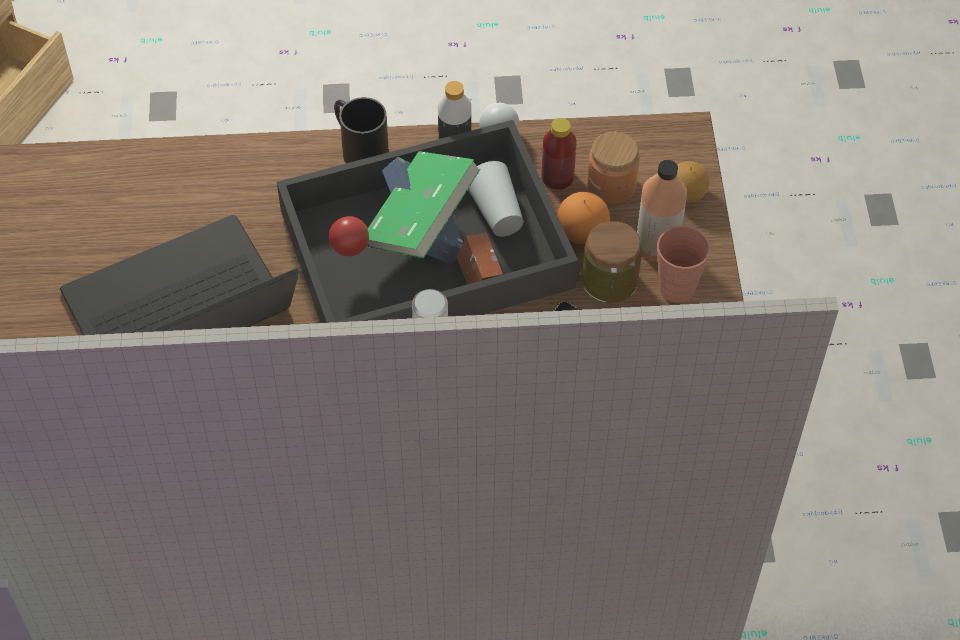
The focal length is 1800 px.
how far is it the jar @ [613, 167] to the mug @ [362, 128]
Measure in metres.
Roughly 0.44 metres
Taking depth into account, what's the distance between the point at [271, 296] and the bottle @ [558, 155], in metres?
Roughly 0.53 metres
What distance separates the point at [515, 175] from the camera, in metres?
Roughly 2.97 metres
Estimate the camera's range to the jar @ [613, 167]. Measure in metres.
Roughly 2.86 metres
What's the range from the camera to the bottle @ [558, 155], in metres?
Roughly 2.89 metres
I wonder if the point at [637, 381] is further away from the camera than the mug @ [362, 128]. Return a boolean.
False
